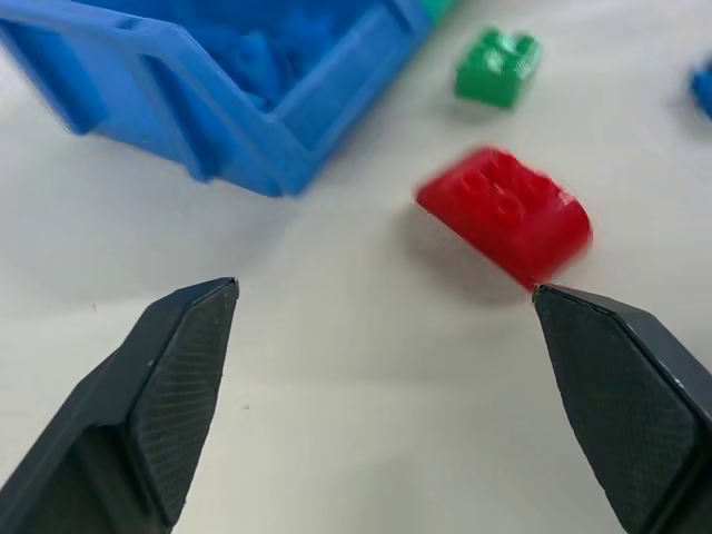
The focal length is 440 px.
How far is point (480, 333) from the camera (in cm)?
14.5
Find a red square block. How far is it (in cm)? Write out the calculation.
Pixel: (503, 206)
Edges: (453, 166), (570, 258)
Size in the image = sqrt((570 - 453)**2 + (258 - 166)**2) = 149 px
Physical size ~ 5.7 cm
Distance = focal length * physical size / size in the image = 440 * 5.7 / 149 = 16.8 cm
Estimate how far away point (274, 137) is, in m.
0.17
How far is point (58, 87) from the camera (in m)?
0.22
